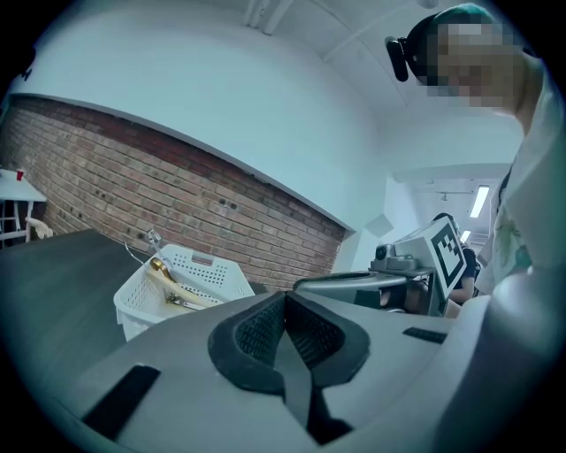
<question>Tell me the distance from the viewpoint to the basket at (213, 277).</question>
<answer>44cm</answer>
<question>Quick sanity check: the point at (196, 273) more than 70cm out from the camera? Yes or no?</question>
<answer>No</answer>
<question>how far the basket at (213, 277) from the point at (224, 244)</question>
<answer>35cm</answer>
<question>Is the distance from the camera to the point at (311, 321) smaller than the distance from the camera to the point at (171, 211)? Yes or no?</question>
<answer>Yes</answer>
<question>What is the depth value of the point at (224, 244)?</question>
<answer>77cm</answer>
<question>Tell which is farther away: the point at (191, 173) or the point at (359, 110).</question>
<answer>The point at (359, 110)</answer>
